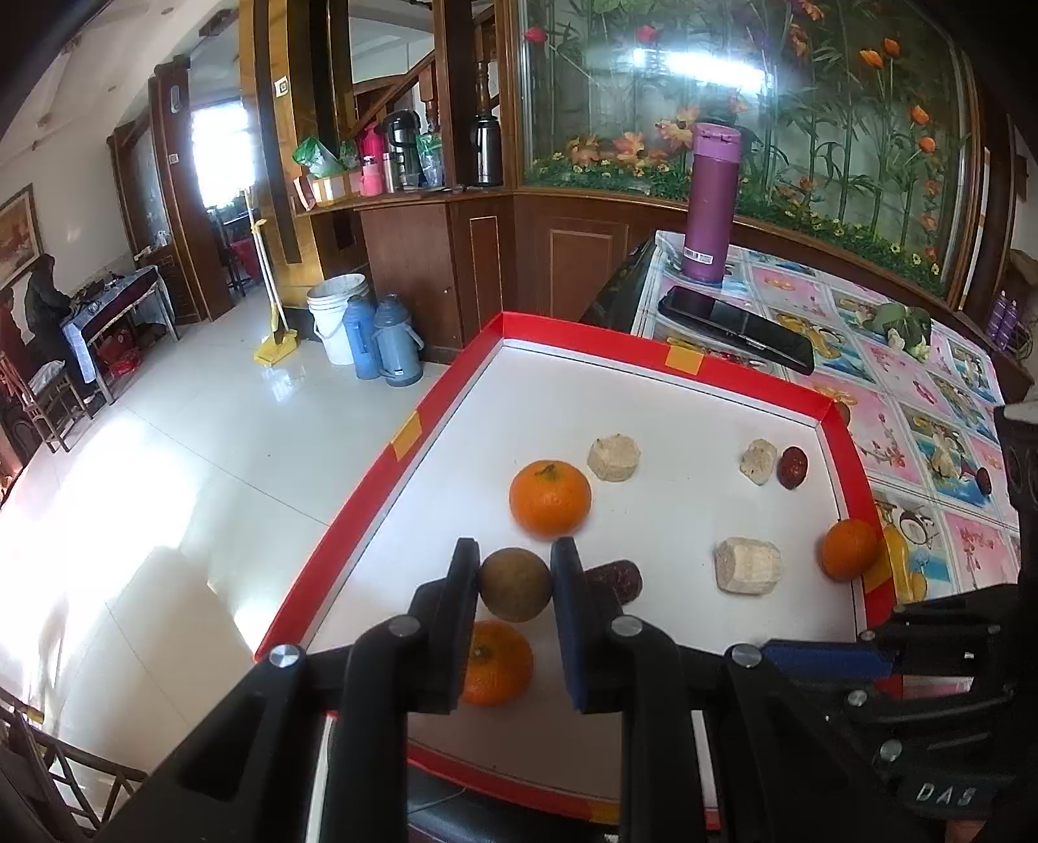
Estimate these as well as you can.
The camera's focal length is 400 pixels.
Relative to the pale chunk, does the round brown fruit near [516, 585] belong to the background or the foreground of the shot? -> the foreground
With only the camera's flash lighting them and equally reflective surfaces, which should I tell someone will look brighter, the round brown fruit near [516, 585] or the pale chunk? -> the round brown fruit
